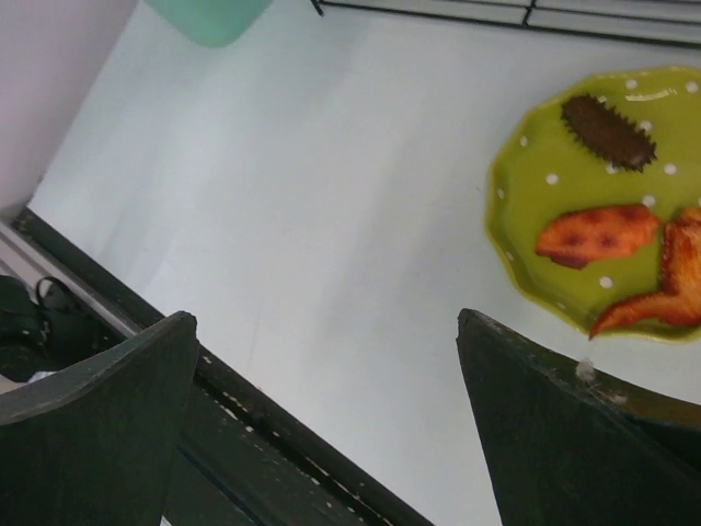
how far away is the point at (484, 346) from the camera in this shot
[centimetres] Around 12.7 cm.
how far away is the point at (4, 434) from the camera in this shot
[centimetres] Around 5.9 cm.
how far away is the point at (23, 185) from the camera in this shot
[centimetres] Around 68.3 cm.
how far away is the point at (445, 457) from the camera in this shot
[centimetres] Around 35.4 cm.
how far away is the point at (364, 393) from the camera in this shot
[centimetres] Around 38.9 cm.
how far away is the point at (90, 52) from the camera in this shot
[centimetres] Around 68.2 cm.
